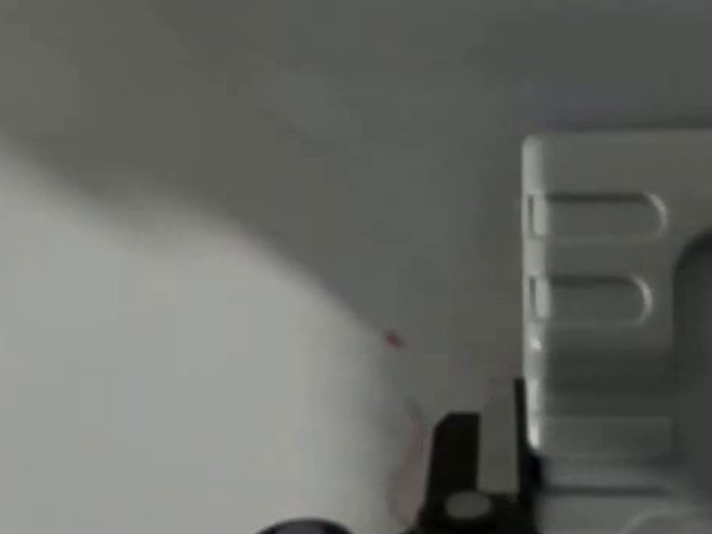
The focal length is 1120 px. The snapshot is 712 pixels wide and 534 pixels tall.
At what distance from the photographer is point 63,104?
19.5 centimetres

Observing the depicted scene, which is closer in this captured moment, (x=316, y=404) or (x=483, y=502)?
(x=483, y=502)

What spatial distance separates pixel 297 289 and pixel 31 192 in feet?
0.154

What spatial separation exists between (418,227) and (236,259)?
32 millimetres

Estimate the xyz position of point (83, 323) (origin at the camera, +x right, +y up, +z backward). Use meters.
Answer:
(-0.047, -0.010, -0.204)

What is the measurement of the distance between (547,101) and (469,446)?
0.214 feet

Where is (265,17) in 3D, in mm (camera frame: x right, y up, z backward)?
(-14, 40, -187)

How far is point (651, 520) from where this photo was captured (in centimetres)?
14.0

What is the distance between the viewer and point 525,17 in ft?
0.595

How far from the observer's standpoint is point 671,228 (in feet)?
0.465

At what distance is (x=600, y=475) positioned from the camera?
14.1 cm

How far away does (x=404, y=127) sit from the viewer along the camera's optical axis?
0.620 ft

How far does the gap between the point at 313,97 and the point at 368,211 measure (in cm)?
2.1

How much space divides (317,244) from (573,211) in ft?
0.201

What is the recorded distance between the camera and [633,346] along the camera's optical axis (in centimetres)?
13.8

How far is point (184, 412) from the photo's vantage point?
0.207 meters

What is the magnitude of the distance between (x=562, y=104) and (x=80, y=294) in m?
0.089

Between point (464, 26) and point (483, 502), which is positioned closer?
point (483, 502)

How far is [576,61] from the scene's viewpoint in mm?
182

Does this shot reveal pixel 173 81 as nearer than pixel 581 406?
No

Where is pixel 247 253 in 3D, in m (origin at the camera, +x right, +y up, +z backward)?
(-0.018, 0.002, -0.198)
